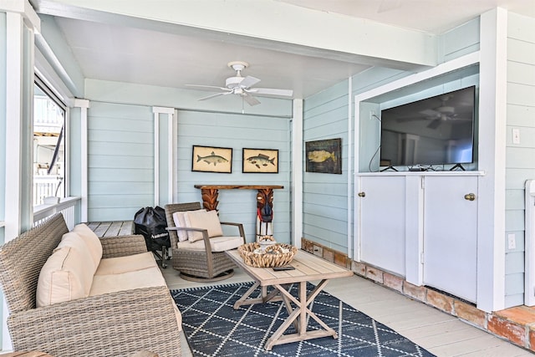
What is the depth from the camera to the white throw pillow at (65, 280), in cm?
171.5
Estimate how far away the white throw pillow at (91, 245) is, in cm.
278.9
